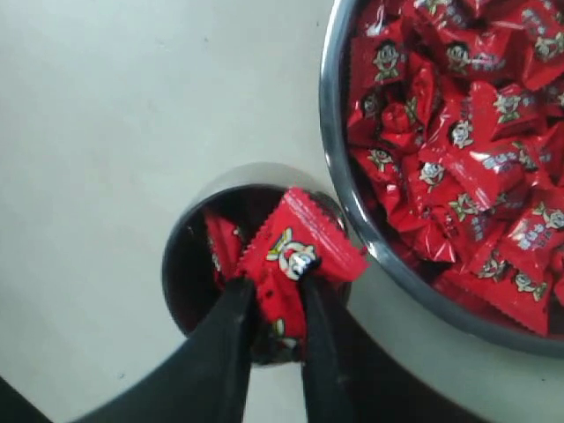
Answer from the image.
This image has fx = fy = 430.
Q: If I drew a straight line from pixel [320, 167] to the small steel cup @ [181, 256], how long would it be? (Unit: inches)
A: Roughly 4 in.
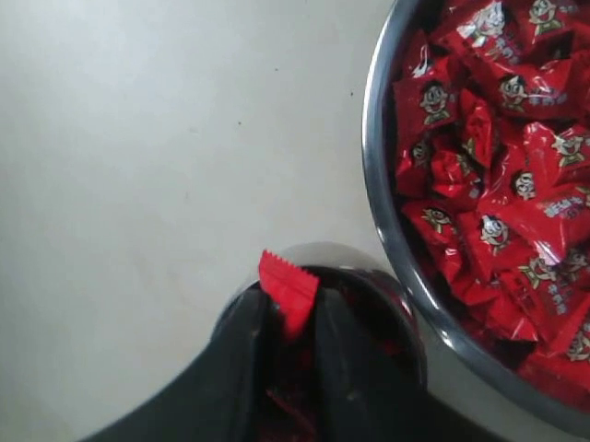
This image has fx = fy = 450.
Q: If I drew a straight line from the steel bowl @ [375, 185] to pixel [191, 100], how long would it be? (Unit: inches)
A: Roughly 4 in.
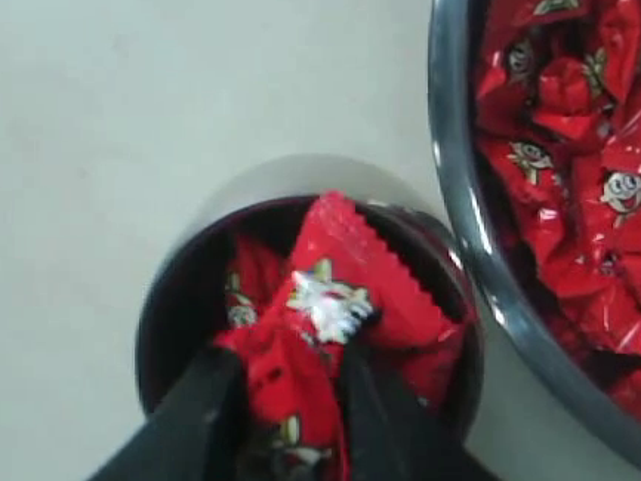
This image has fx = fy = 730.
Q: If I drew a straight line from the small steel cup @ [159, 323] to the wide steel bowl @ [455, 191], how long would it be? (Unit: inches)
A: Roughly 3 in.
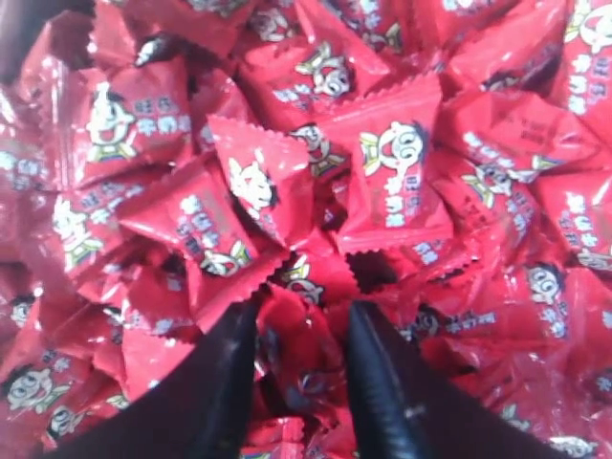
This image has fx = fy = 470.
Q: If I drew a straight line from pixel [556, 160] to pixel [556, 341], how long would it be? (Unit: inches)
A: Roughly 2 in.
